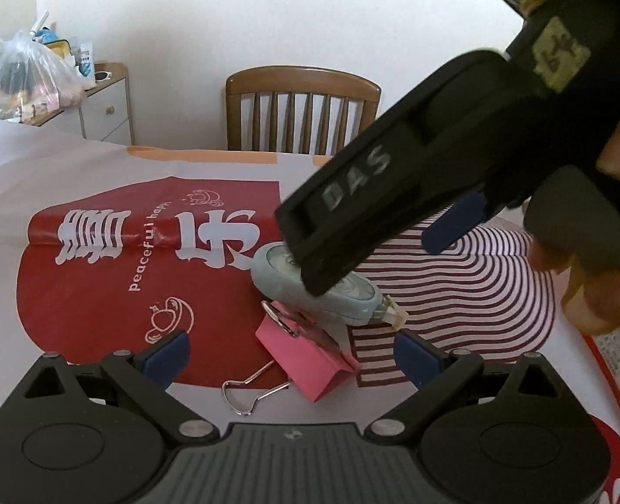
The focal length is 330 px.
Say the depth of pixel (281, 40). Give it in centimetres. Answer: 79.2 cm
Which is closest to the camera between pixel (366, 80) and pixel (35, 239)? Answer: Pixel (35, 239)
Now find how far pixel (366, 80) is from pixel (35, 239). Give it in centimetres. Answer: 91.5 cm
Answer this for the image: pixel (329, 298) closer to the camera than pixel (414, 250)? (Y/N) Answer: Y
